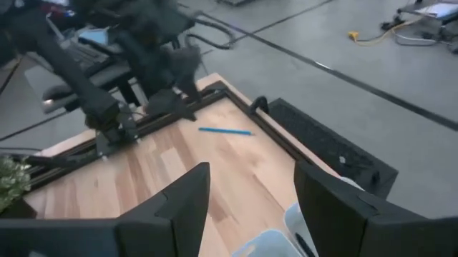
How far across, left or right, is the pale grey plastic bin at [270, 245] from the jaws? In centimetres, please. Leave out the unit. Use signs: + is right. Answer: 5.5
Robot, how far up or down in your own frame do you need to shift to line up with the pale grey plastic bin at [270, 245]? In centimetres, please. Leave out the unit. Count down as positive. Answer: 25.1
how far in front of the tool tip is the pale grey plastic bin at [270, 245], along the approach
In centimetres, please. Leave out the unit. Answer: 18.8
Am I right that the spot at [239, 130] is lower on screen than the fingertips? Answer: no
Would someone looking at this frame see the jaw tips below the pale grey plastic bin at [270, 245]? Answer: no
